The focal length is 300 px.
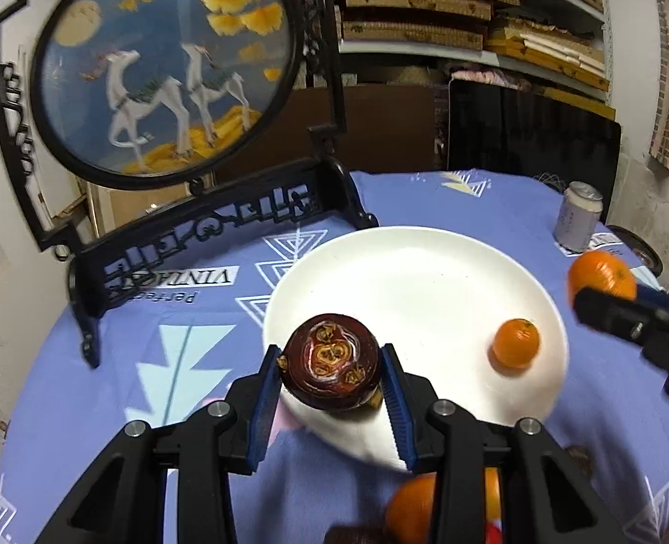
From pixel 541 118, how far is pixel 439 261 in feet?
3.23

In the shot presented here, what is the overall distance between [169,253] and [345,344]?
11.30 inches

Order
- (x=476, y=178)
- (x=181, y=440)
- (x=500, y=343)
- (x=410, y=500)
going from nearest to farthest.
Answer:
(x=181, y=440) → (x=410, y=500) → (x=500, y=343) → (x=476, y=178)

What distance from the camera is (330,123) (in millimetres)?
352

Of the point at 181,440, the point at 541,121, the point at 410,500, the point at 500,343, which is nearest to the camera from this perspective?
the point at 181,440

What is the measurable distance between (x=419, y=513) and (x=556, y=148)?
1273mm

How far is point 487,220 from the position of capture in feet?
1.29

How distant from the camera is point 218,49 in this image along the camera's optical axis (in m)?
0.22

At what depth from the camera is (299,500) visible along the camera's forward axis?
14.7cm

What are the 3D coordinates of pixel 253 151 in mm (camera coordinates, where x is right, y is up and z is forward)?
(-296, 446, 997)

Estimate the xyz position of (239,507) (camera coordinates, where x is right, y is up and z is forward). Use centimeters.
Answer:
(-6.3, -15.4, 14.1)

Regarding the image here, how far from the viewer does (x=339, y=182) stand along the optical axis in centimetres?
37.0

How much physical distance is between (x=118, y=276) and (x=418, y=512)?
0.36m

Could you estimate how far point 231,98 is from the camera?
0.26 metres

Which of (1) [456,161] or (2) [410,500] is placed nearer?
(2) [410,500]

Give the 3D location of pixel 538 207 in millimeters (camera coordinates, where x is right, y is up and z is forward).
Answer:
(362, 117, 426)

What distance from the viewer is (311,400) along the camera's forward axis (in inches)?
4.04

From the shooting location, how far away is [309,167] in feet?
1.19

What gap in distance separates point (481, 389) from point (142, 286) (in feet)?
1.27

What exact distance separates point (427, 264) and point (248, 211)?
8.74 inches

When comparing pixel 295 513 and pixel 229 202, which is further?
pixel 229 202

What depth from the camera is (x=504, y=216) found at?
15.74 inches
